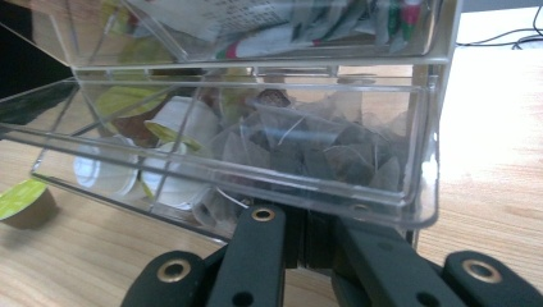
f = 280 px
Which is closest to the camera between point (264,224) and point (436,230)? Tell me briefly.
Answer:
Point (264,224) sits closer.
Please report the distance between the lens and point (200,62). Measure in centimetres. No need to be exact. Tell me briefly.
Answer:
Close to 16cm.
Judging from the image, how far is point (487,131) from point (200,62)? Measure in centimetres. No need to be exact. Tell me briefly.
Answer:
About 26cm.
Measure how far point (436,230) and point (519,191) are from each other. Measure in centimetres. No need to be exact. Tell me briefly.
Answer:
Roughly 7cm in a straight line.
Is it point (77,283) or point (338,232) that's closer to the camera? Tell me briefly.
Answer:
Going with point (338,232).
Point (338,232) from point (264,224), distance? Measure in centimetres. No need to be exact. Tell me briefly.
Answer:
Around 2cm.
